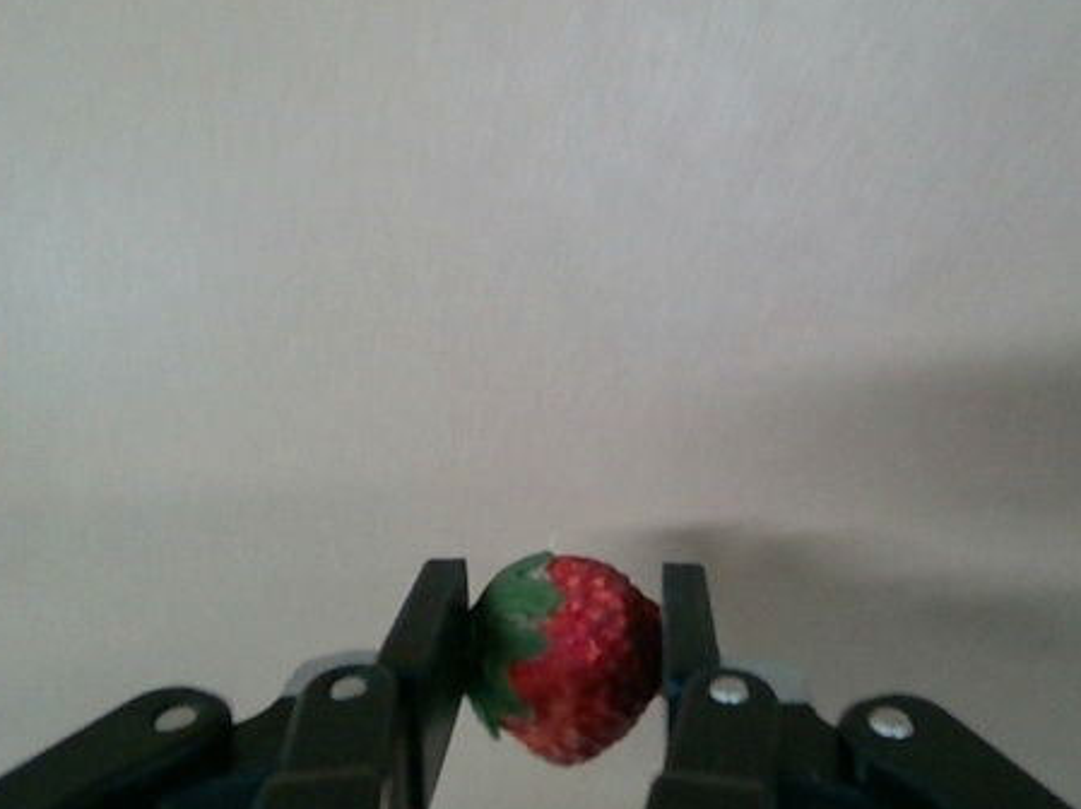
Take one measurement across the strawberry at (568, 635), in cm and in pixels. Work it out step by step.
Physical size ≈ 3.1 cm
Endpoints: (554, 764), (578, 556)
Size in the image = √((578 - 554)² + (764 - 556)²) = 209 px
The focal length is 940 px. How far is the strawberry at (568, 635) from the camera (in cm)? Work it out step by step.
Depth = focal length × physical size / size in the image = 940 × 3.1 / 209 = 13.9 cm
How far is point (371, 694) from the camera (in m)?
0.116
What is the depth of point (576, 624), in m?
0.143
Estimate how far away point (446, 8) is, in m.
0.220
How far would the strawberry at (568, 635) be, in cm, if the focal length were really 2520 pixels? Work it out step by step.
Depth = focal length × physical size / size in the image = 2520 × 3.1 / 209 = 37.4 cm
